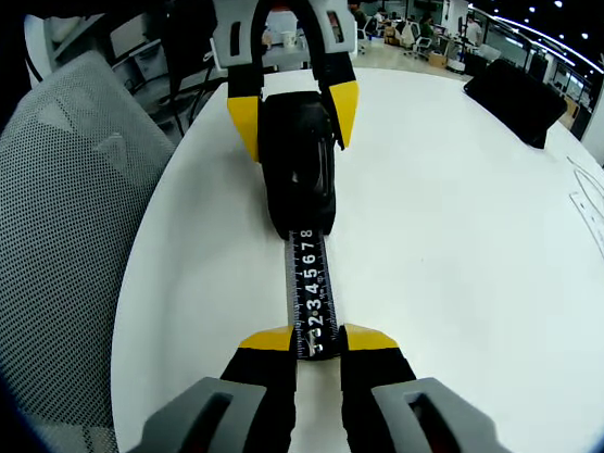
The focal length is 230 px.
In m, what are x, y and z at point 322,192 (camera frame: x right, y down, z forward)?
(0.012, -0.020, 0.134)

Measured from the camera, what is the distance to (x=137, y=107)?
8.32 inches

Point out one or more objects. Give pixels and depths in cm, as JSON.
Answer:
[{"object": "case", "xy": [298, 175], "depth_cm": 12.8}]

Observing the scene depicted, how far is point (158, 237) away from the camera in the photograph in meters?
0.177

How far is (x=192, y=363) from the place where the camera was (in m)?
0.115

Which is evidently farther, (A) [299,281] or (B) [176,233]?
(B) [176,233]

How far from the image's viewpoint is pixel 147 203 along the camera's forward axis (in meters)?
0.226

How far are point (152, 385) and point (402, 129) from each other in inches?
13.80

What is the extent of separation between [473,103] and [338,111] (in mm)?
412

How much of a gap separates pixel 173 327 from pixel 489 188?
1.015 feet

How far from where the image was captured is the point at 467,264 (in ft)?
0.454

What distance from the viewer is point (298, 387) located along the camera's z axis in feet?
0.347

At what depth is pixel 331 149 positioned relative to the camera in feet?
0.425

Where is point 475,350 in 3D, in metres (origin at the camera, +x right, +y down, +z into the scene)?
(0.110, 0.081, 0.101)

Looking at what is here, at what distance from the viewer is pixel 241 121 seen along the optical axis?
134 millimetres

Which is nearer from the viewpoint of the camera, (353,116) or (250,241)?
(353,116)

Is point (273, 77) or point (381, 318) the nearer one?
point (381, 318)

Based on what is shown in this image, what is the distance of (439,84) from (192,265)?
1.879ft
